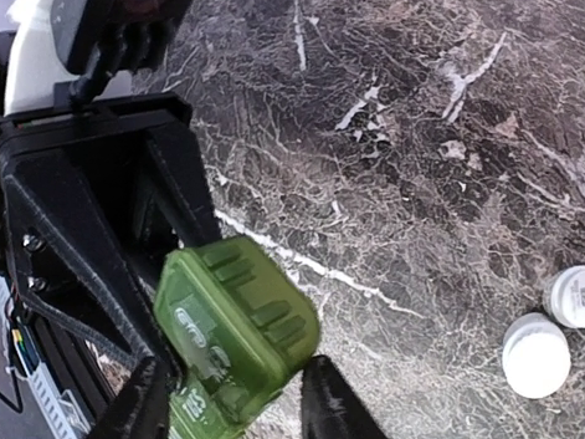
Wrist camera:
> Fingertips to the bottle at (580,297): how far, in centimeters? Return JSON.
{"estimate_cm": 15.3}
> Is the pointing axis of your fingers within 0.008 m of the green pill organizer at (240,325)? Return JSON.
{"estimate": false}
